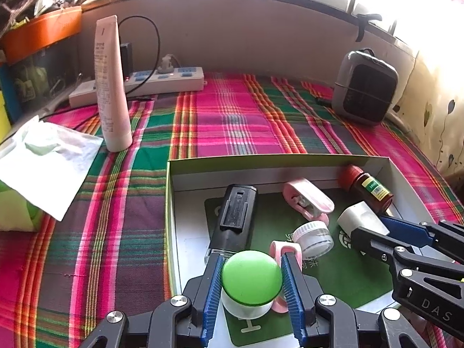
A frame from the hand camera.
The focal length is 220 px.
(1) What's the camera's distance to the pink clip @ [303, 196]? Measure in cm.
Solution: 17.1 centimeters from the camera.
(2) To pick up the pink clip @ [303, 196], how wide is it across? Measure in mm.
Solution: The pink clip @ [303, 196]: about 26 millimeters.
